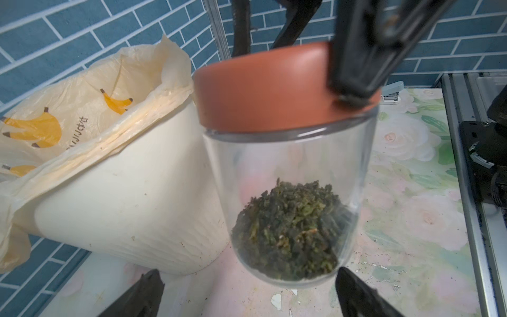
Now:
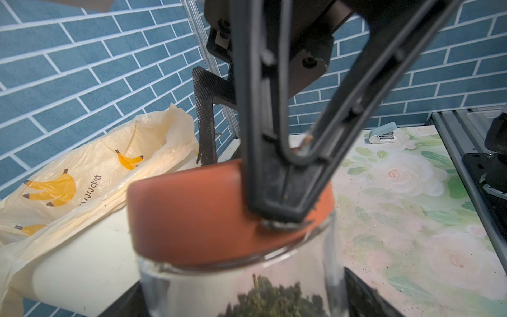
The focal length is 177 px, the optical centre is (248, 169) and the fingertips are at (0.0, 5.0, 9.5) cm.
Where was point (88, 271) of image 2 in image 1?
[90, 212]
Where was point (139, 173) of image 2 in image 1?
[134, 115]
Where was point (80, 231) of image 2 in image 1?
[77, 174]
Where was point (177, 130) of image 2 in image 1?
[173, 68]
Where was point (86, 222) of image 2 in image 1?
[82, 164]
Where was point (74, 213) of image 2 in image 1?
[68, 154]
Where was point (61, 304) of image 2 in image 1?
[66, 240]
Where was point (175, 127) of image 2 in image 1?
[171, 65]
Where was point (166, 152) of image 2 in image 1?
[163, 93]
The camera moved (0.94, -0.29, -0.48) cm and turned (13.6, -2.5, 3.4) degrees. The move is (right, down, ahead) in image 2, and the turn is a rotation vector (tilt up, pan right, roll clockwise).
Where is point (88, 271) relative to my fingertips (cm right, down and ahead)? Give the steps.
In image 1: (90, 212)
Lens distortion: small
Corrected for the turn = (90, 212) rotated by (-13.6, 2.5, -3.4) degrees = (93, 267)
Shift in x = 93 - 88 = 5 px, too small to triangulate
Depth by eye: about 14.5 cm
Right of the camera: about -13.1 cm
Down from the camera: about 7.8 cm
From the fingertips = (right, down, depth) - fingertips = (-13.1, 7.8, 14.5) - (0.0, 5.0, 9.5) = (-13.1, 2.8, 5.0) cm
Between the fingers? no
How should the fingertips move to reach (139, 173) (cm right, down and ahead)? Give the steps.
In image 1: (134, 115)
Lens distortion: small
Corrected for the turn = (134, 115) rotated by (-13.6, 2.5, -3.4) degrees = (147, 165)
Shift in x = 147 - 139 = 8 px, too small to triangulate
Depth by eye: about 16.0 cm
Right of the camera = (x - centre x) * depth / focal length = (139 - 248) * 16.0 / 177 = -9.9 cm
Down from the camera = (y - centre y) * depth / focal length = (173 - 169) * 16.0 / 177 = 0.4 cm
From the fingertips = (right, down, depth) - fingertips = (-9.9, 0.4, 16.0) - (0.0, 5.0, 9.5) = (-9.9, -4.6, 6.5) cm
Between the fingers? no
